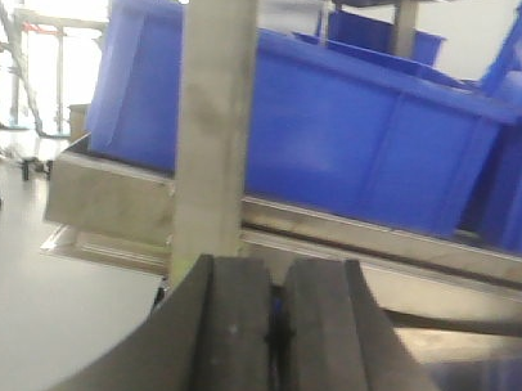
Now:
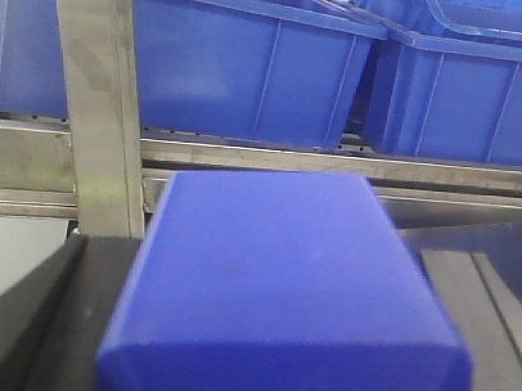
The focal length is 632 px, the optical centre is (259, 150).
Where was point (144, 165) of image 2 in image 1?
[242, 225]
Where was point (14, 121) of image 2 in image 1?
[122, 165]
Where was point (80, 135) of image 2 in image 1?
[183, 183]
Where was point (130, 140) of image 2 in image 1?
[233, 194]
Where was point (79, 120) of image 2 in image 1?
[185, 167]
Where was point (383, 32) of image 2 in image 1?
[514, 117]
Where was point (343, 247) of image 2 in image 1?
moved
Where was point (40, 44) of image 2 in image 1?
[158, 93]
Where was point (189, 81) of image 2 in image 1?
[299, 147]
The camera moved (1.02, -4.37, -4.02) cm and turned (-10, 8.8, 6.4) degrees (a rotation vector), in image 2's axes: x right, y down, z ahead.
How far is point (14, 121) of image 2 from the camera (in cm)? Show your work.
In image 1: (122, 165)
Lens distortion: small
Without the rotation = (122, 165) rotated by (10, -8.8, -6.4) degrees = (11, 74)
Disparity in y = 74 - 121 = -47 px
Pixels from centre = 74 - 150 = -76 px
Depth = (focal length * move down - pixels from centre * move ahead) / disparity = (632 * (-4.37) - (-76) * (-4.02)) / (-47) = (-2761.84 - 305.52) / (-47) = -3067.36 / (-47) = 65.3 cm
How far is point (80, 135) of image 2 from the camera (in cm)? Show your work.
In image 1: (183, 183)
Lens distortion: small
Without the rotation = (183, 183) rotated by (10, -8.8, -6.4) degrees = (79, 86)
Disparity in y = 86 - 135 = -49 px
Pixels from centre = 86 - 150 = -64 px
Depth = (focal length * move down - pixels from centre * move ahead) / disparity = (632 * (-4.37) - (-64) * (-4.02)) / (-49) = (-2761.84 - 257.28) / (-49) = -3019.12 / (-49) = 61.6 cm
